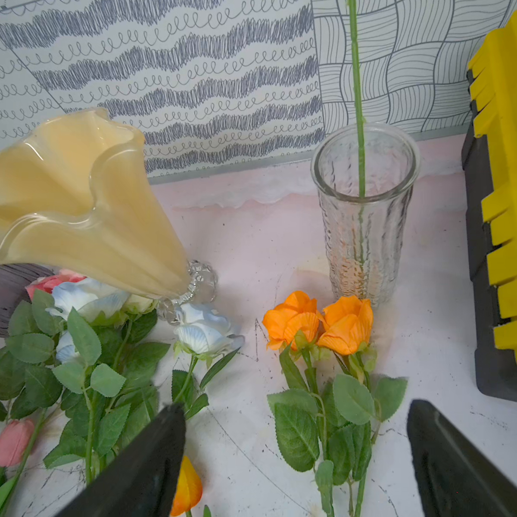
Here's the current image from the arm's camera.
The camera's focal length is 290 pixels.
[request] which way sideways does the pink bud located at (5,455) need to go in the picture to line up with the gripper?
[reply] Right
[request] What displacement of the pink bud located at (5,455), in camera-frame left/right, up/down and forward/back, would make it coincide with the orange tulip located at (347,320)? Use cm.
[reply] Right by 37.3 centimeters, up by 14.3 centimeters, back by 1.7 centimeters
